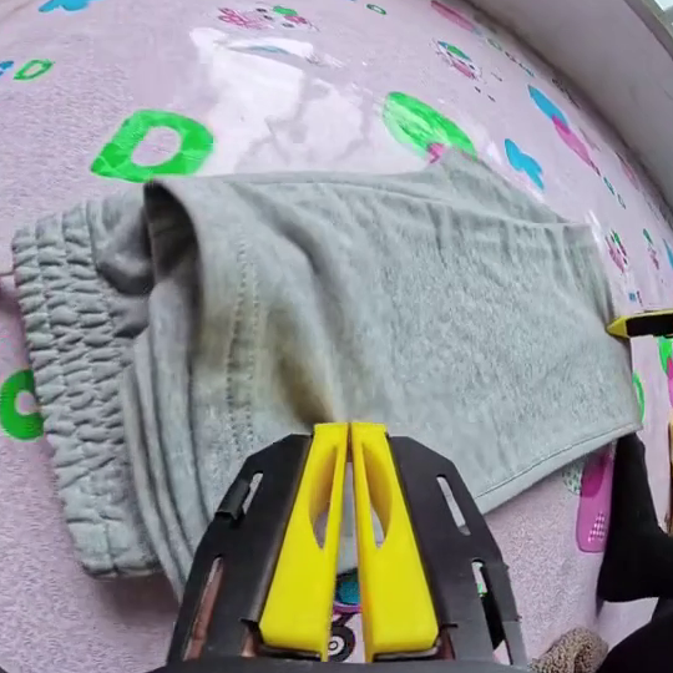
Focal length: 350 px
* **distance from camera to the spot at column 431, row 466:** 0.09 m.
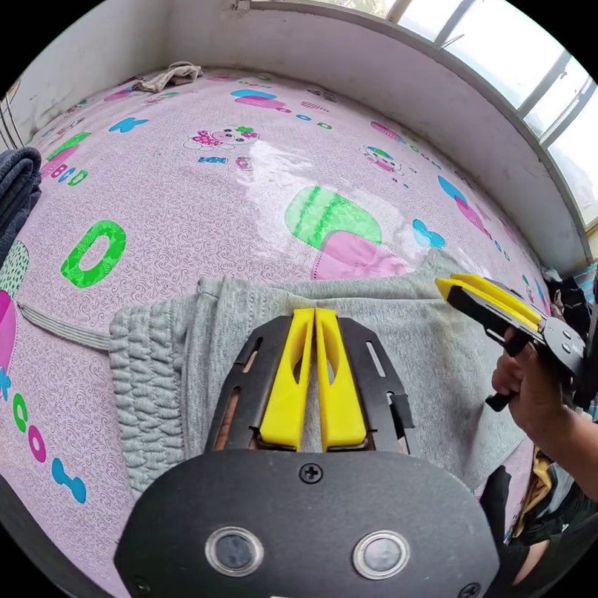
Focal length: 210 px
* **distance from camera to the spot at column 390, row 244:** 0.25 m.
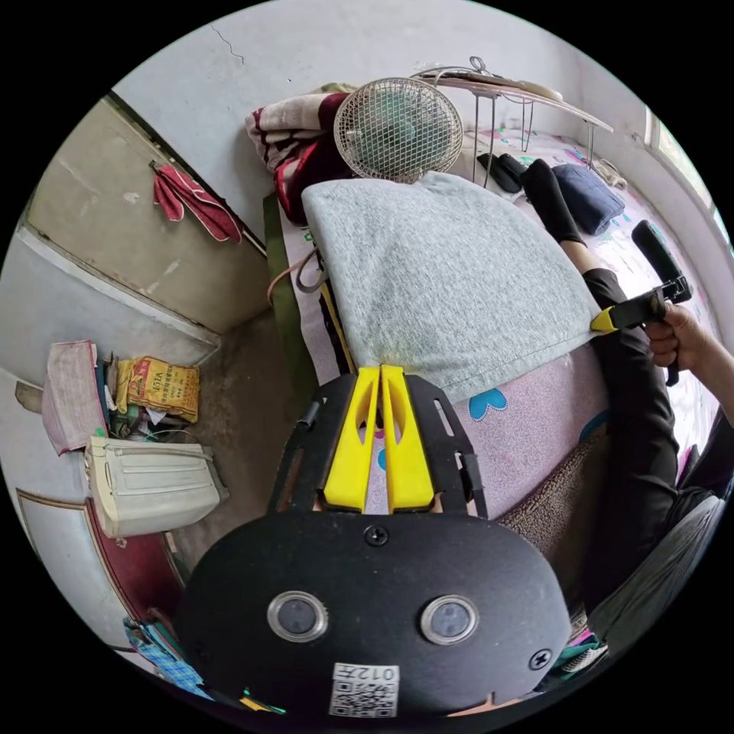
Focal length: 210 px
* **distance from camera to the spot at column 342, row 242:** 0.14 m.
